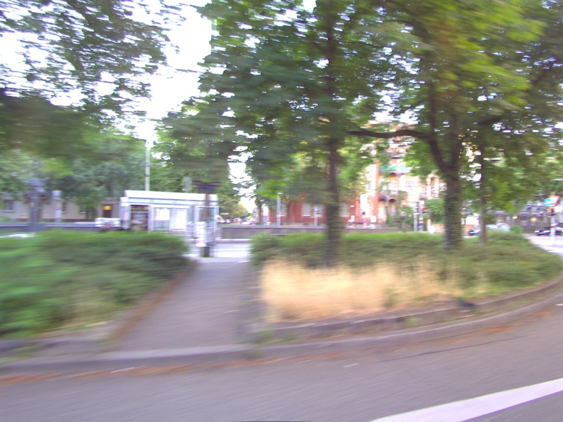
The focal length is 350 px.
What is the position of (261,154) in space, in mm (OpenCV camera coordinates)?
(-347, -946, 5981)

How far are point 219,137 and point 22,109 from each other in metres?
5.64

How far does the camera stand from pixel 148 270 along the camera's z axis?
6.63 metres

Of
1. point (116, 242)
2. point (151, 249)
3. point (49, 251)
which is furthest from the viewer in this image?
point (116, 242)

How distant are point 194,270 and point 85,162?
3428mm

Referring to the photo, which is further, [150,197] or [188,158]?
[150,197]

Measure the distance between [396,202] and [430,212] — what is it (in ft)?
20.3

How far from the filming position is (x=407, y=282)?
7.11m

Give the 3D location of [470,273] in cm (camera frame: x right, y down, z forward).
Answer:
(396, 126, 732)

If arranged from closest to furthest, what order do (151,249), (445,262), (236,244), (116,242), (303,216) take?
(151,249) → (116,242) → (445,262) → (236,244) → (303,216)

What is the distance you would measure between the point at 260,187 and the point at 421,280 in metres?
4.74

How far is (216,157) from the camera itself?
5.41 m

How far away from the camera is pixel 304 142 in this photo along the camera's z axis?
5562 mm

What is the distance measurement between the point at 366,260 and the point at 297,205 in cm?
5113

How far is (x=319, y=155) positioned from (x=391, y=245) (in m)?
3.80

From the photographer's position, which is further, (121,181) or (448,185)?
(121,181)

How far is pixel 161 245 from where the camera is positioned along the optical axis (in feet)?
26.4

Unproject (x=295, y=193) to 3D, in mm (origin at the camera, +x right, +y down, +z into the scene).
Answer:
(242, -295, 6111)

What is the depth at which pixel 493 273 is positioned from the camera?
296 inches

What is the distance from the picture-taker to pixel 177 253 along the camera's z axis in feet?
28.7

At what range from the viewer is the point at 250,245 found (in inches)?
397

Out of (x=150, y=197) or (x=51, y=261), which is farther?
(x=150, y=197)

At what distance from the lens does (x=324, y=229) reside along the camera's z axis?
300 inches
